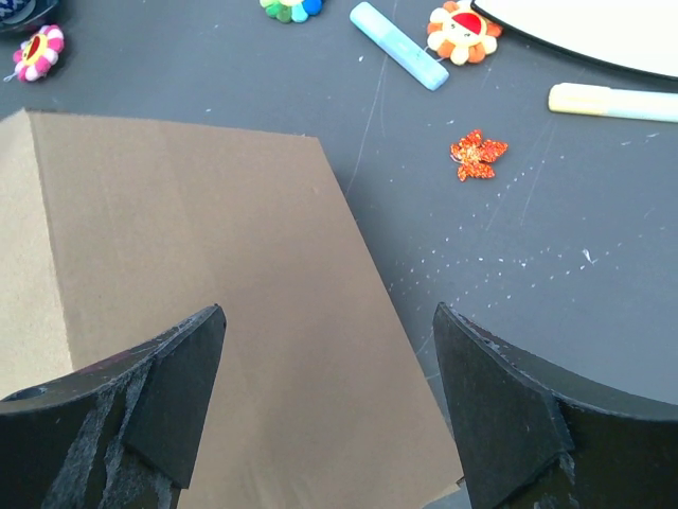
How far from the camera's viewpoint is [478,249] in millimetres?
336

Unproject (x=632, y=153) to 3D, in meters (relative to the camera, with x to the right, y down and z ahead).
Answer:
(0.243, -0.087, 0.339)

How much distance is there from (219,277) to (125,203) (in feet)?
0.20

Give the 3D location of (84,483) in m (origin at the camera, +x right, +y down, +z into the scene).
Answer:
(-0.041, 0.036, 0.066)

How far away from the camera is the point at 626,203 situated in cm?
32.9

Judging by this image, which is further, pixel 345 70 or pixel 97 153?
pixel 345 70

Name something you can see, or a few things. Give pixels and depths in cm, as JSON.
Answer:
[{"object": "table", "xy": [572, 276], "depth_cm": 32.0}, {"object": "small star", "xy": [477, 154], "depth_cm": 35.2}]

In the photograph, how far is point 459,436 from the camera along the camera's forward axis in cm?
12.1

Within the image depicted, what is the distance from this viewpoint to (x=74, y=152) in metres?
0.21

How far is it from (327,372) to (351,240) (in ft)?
0.32

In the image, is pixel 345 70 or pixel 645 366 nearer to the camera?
pixel 645 366

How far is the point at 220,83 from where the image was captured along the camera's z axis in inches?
16.65

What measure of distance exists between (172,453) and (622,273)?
337mm

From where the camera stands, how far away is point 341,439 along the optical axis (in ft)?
0.71

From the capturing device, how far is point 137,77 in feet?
1.45

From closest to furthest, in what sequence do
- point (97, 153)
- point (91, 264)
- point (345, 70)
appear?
point (91, 264)
point (97, 153)
point (345, 70)

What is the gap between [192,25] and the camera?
0.45 meters

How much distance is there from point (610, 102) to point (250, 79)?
0.33m
